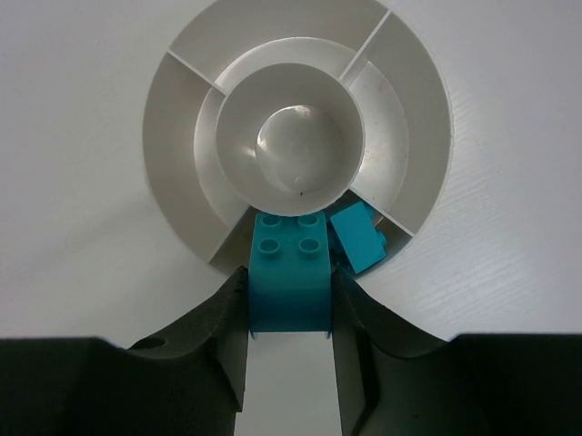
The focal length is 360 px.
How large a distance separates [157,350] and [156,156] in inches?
5.45

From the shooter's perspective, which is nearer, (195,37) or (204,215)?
(195,37)

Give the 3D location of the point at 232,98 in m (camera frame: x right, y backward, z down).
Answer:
(-0.026, -0.146, -0.050)

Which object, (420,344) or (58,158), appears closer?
(420,344)

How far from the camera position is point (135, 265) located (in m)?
0.28

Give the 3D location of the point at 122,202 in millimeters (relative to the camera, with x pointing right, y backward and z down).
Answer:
(-132, -271, -14)

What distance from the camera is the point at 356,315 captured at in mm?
92

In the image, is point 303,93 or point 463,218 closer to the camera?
point 303,93

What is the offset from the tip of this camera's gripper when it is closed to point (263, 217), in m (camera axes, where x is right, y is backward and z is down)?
(-0.012, -0.012, -0.025)

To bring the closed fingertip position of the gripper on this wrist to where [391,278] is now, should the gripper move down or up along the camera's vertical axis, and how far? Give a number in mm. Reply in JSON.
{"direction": "down", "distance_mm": 21}

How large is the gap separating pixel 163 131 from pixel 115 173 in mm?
104

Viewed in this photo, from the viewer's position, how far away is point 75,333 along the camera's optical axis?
289 mm

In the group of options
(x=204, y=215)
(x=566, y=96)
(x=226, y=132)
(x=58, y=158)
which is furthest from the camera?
(x=58, y=158)

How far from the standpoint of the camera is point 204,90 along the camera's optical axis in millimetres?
206

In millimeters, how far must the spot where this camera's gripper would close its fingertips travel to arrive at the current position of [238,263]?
48

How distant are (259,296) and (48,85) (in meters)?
0.25

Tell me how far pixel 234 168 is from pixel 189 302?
163mm

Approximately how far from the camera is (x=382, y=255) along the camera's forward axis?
0.18 metres

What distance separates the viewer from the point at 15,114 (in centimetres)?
26.6

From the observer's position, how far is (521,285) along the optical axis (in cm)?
26.6

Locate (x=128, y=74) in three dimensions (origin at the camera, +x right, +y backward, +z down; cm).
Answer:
(-12.1, -25.8, -10.6)

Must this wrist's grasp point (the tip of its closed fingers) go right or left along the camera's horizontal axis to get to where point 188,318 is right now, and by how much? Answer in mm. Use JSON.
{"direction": "left", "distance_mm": 25}

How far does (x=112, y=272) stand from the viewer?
11.02 inches

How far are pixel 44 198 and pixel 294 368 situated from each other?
23.6cm

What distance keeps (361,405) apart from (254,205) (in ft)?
0.30

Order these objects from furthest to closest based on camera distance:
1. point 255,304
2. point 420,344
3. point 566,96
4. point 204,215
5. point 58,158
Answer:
point 58,158, point 566,96, point 204,215, point 255,304, point 420,344

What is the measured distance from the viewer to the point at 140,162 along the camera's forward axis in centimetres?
26.6
